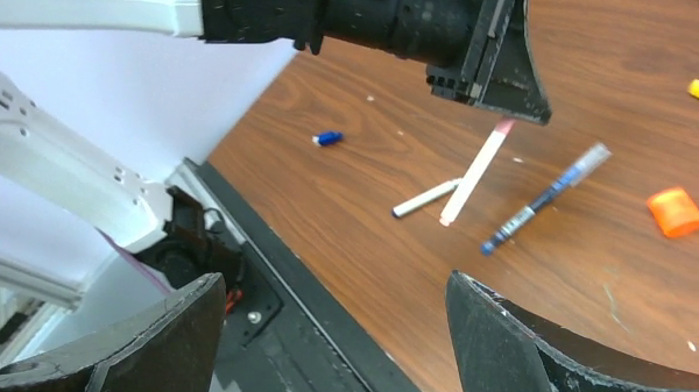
Q: If I wanted my jaws lined up with the orange cap located at (676, 214), how far would I slide sideways in cm?
A: 25.6 right
Q: How much does the wrist need to advance for the fingertips to be even with the orange cap located at (676, 214) in cm? Number only.
A: 14.4
